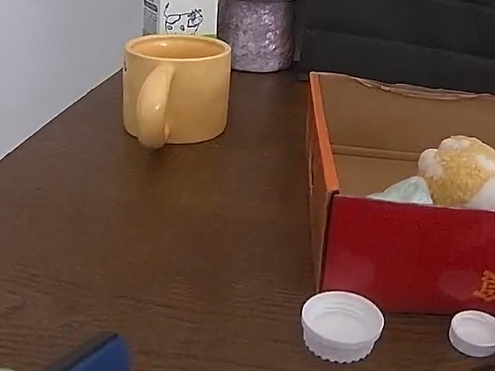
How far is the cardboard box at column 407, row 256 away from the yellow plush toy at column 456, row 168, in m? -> About 0.101 meters.
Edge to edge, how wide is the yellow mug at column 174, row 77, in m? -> About 0.092 meters.
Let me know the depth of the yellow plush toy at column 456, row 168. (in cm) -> About 38.8 centimeters.
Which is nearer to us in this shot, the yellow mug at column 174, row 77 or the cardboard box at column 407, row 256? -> The cardboard box.
